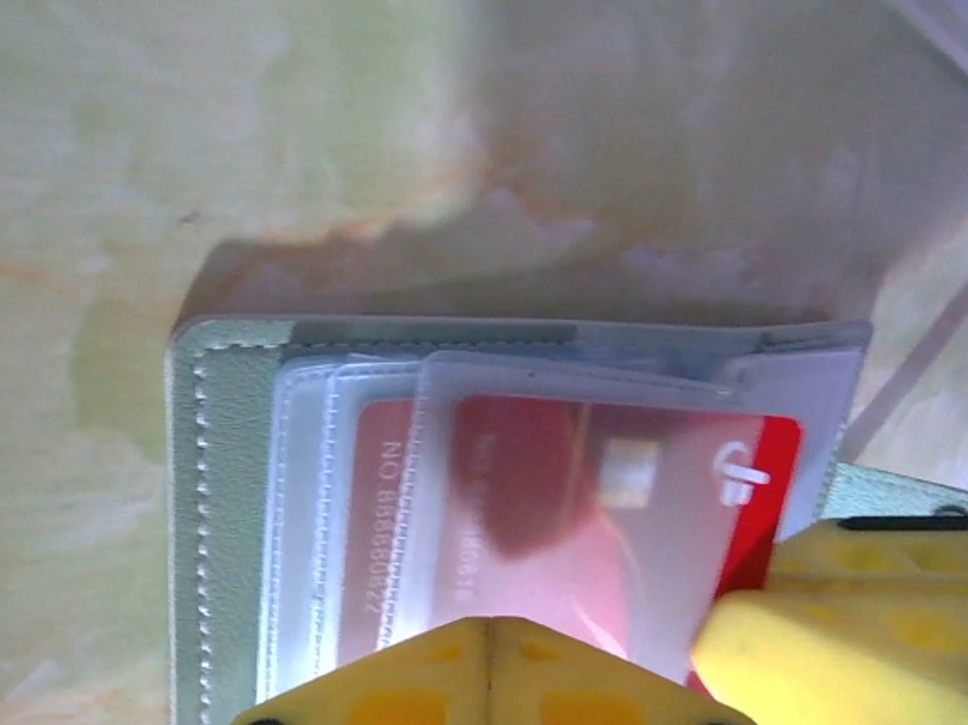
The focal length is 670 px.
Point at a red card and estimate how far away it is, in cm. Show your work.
Location: (619, 506)
Endpoints: (445, 513), (770, 547)
Apparent size = √((770 - 445)² + (547 - 513)²) = 327 px
True size ≈ 5.2 cm
Depth = focal length · true size / apparent size = 670 · 5.2 / 327 = 10.7 cm
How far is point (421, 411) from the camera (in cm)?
9.2
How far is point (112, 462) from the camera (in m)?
0.078
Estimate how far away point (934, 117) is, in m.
0.158
